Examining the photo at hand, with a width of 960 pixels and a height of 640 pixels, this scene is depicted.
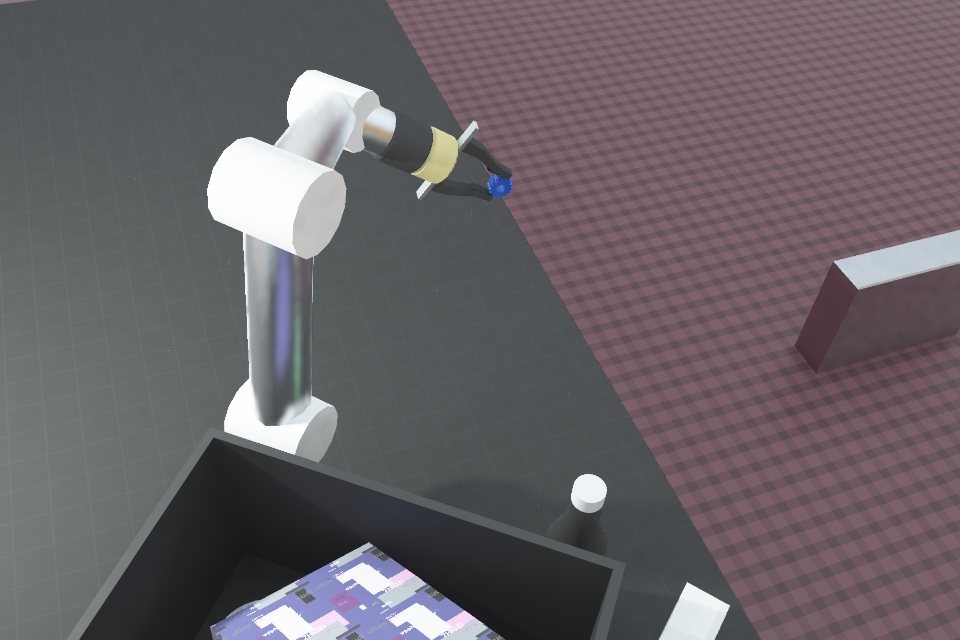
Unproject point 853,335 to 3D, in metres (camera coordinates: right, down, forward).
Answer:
(0.936, 0.039, 2.339)

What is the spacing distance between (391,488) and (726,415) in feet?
5.352

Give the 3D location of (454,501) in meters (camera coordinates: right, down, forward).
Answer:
(-0.030, 0.211, 1.086)

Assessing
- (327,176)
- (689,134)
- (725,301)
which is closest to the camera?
(327,176)

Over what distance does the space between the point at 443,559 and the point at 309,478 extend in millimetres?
149

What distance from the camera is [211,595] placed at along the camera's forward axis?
0.967 m

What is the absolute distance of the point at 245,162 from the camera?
0.745 meters

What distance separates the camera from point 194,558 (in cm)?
90.0

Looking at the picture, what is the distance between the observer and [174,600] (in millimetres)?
882

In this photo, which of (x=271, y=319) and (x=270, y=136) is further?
(x=270, y=136)

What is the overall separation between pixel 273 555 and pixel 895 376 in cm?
193.6

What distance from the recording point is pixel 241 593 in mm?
993

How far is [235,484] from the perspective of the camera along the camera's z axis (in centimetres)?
91.7

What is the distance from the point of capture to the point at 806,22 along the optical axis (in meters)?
3.653

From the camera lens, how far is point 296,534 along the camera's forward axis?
0.950 m

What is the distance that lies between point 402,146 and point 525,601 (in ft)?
1.856

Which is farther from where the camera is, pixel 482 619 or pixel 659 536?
pixel 659 536

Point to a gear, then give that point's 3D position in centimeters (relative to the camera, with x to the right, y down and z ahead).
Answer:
[499,186], at (2.7, -18.3, 128.1)
